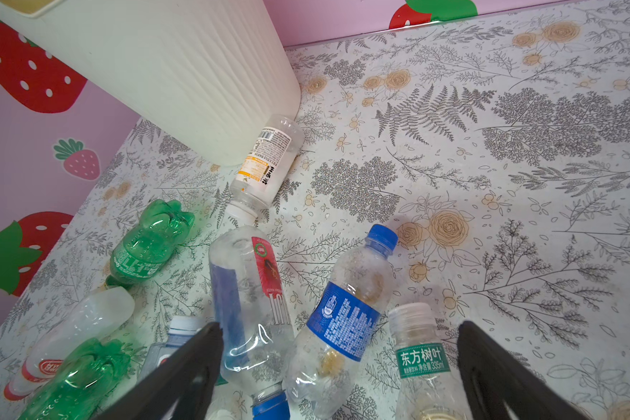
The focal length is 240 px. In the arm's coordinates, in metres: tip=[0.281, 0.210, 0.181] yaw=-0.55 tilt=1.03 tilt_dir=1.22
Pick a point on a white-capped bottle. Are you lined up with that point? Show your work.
White-capped bottle: pixel (431, 392)
Spot straight below the gripper: (393, 344)
Offset right in the image ≈ 0.030 m
Offset up in the image ≈ -0.030 m
Image right, in the arm's axes = (cos(yaw), sin(yaw)) = (cos(-0.55), sin(-0.55)) = (0.853, -0.523)
Image up, in the arm's axes = (-sin(yaw), cos(yaw)) = (0.523, 0.853)
Move = offset right * image right + offset up * image up = 0.030 * (0.853, -0.523) + (-0.030) * (0.523, 0.853) = (0.010, -0.041) m
Target = tip + move = (0.281, 0.210) + (0.010, -0.041) = (0.291, 0.169) m
Distance to move = sqrt(0.010^2 + (-0.041)^2) = 0.042 m
Lined up (within 0.02 m)? 0.042 >= 0.02, so no
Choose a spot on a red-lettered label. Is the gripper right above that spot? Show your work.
Red-lettered label: pixel (266, 262)
Spot straight below the gripper: (393, 344)
Offset right in the image ≈ -0.124 m
Offset up in the image ≈ 0.075 m
Image right, in the arm's axes = (cos(yaw), sin(yaw)) = (cos(-0.55), sin(-0.55)) = (0.853, -0.523)
Image up, in the arm's axes = (-sin(yaw), cos(yaw)) = (0.523, 0.853)
Move = offset right * image right + offset up * image up = -0.124 * (0.853, -0.523) + 0.075 * (0.523, 0.853) = (-0.067, 0.129) m
Target = tip + move = (0.281, 0.210) + (-0.067, 0.129) = (0.214, 0.339) m
Distance to move = sqrt((-0.067)^2 + 0.129^2) = 0.145 m
Lined up (within 0.02 m)? 0.145 >= 0.02, so no
